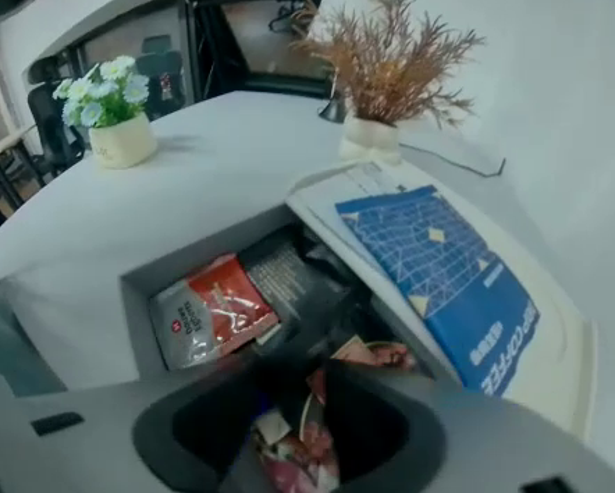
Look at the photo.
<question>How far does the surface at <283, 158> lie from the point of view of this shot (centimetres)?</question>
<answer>34.1 centimetres</answer>
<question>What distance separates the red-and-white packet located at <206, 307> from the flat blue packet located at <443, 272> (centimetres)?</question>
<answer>13.6 centimetres</answer>
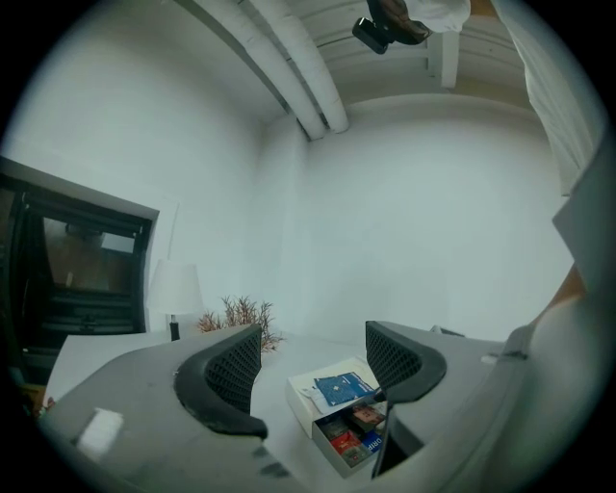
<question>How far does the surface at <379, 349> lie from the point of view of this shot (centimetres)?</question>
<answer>8.7 centimetres</answer>
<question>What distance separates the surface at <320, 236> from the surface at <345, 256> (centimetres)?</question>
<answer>22.1 centimetres</answer>
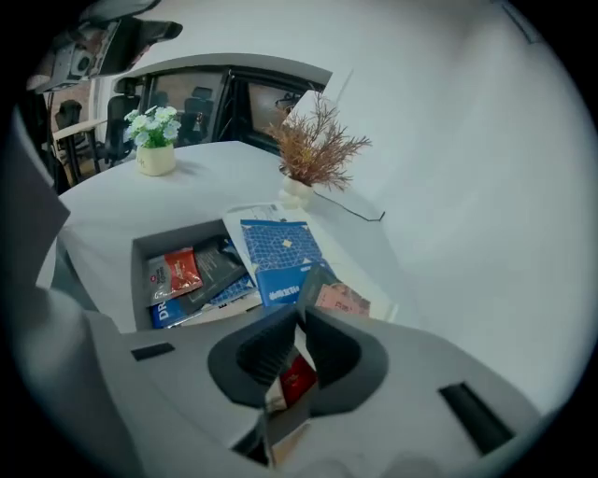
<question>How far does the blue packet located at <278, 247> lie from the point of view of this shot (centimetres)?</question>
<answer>16.1 centimetres</answer>
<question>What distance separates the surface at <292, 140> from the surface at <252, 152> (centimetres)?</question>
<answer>57.2 centimetres</answer>
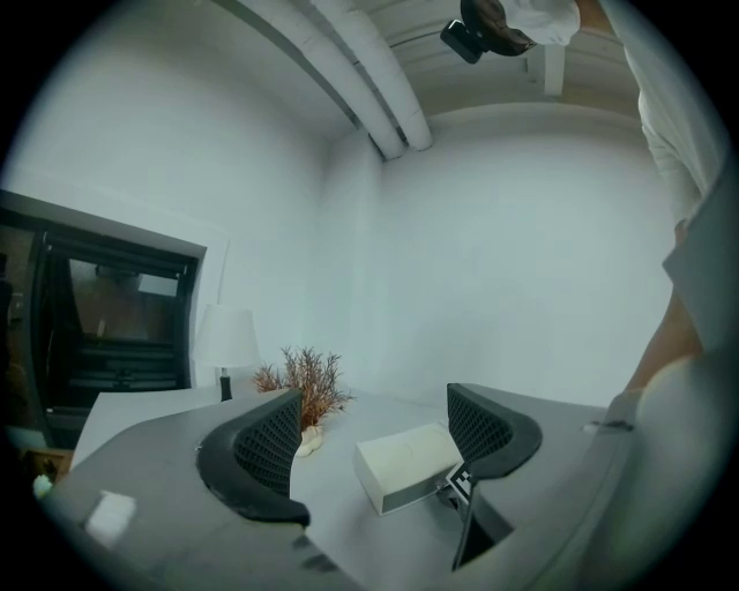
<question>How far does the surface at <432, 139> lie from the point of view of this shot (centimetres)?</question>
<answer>94.7 centimetres</answer>
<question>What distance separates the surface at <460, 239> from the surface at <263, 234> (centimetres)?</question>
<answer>105.2 centimetres</answer>
